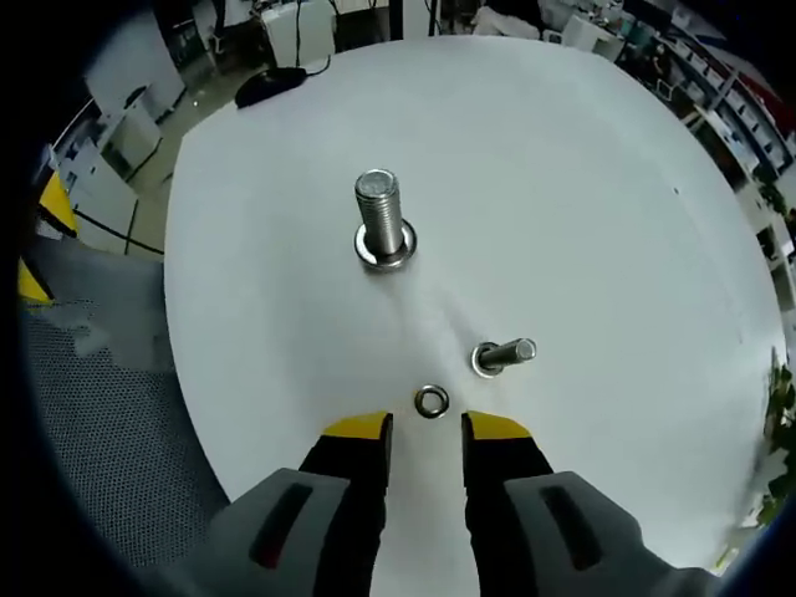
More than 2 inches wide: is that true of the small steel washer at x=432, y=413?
no
